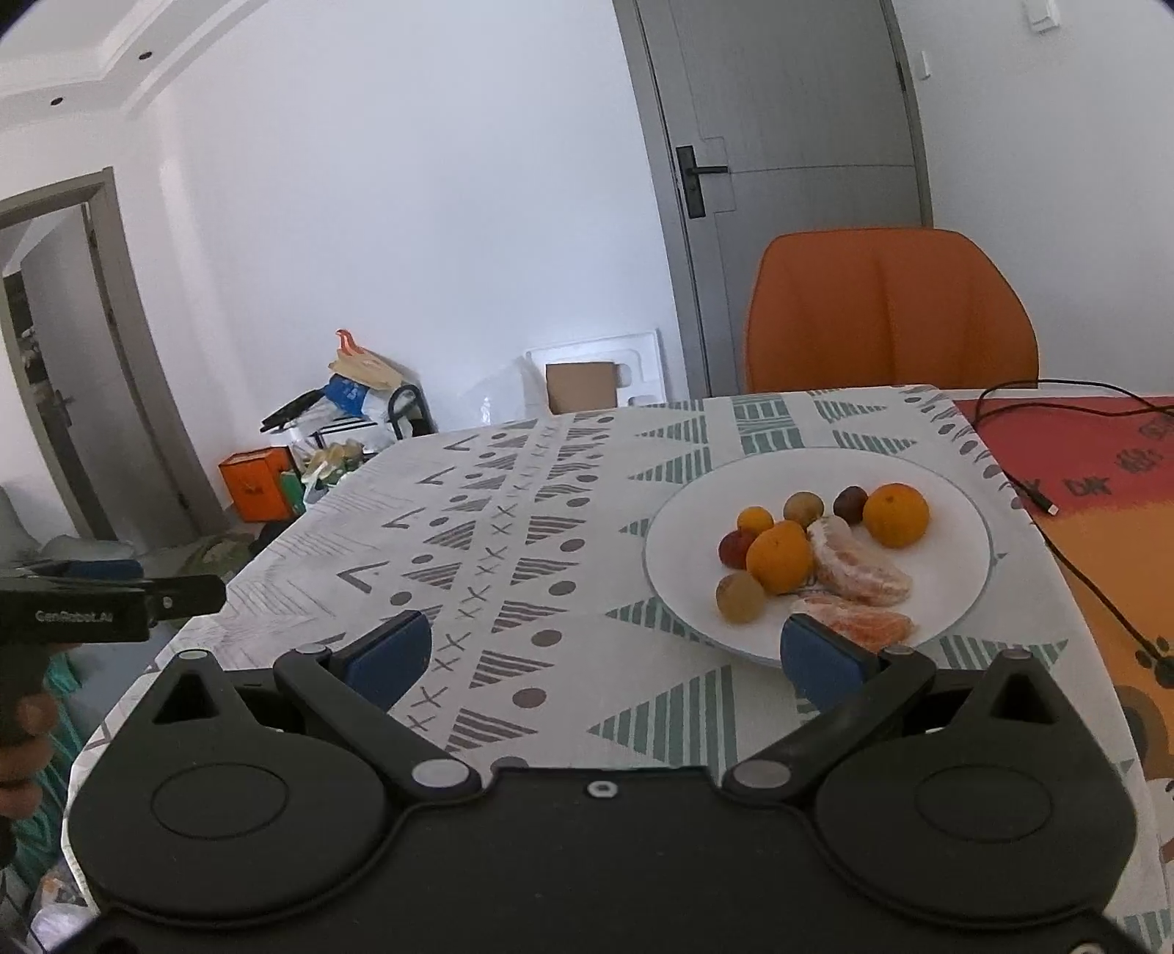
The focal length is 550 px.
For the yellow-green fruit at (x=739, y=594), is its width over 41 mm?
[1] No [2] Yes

1

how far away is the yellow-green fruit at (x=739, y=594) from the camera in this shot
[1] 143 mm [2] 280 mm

2

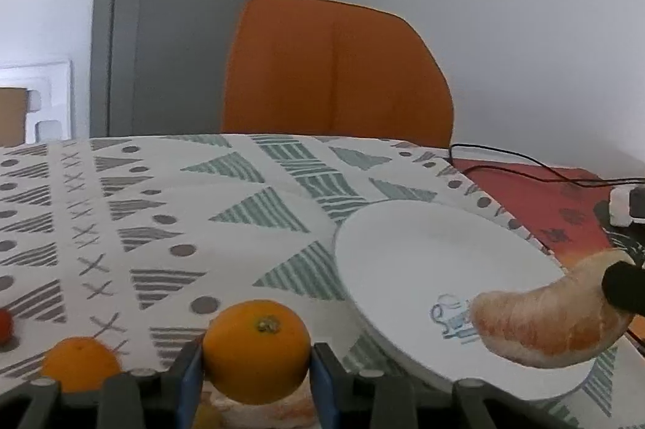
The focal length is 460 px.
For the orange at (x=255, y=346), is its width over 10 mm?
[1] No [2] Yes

2

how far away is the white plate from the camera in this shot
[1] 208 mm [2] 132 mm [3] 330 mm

3

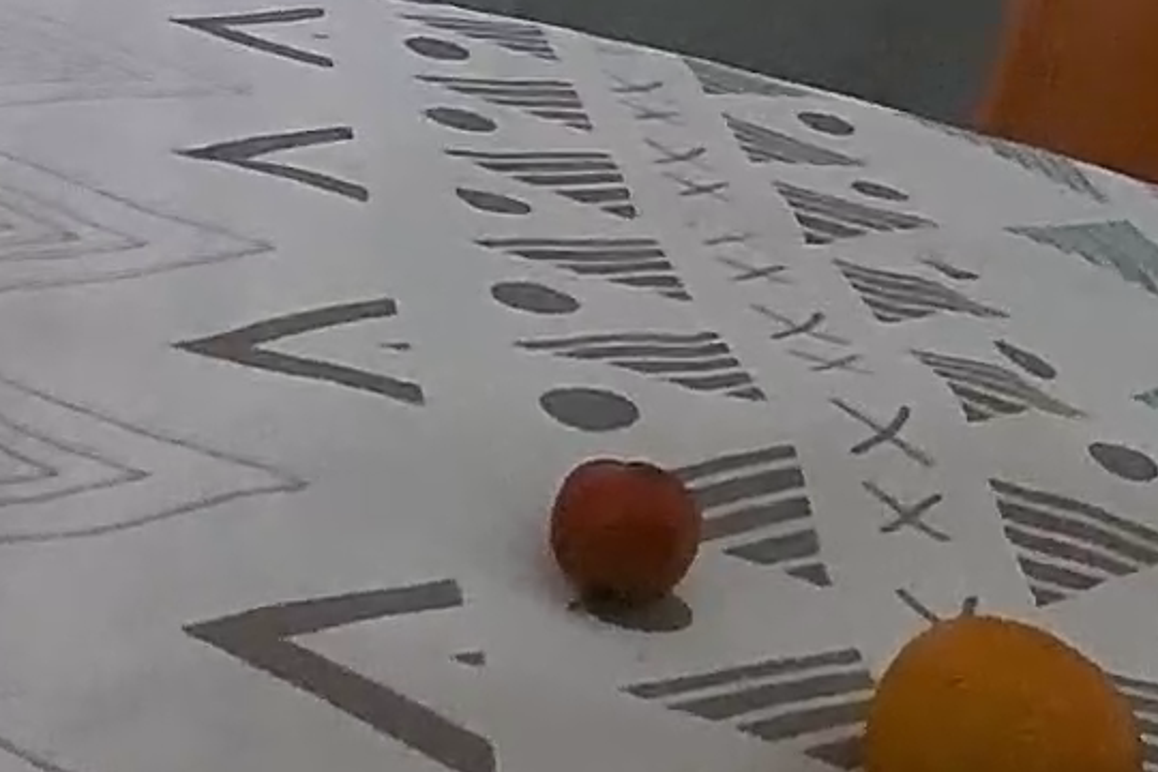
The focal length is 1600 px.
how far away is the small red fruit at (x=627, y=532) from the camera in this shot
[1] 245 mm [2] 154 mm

1

